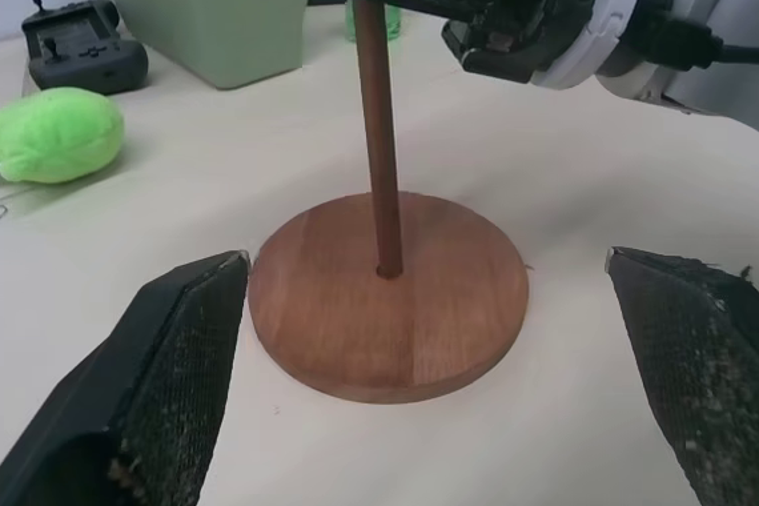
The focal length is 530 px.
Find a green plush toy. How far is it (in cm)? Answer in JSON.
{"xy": [45, 136], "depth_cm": 31.6}
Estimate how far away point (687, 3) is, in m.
0.185
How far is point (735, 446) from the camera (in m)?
0.067
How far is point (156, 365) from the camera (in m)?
0.064
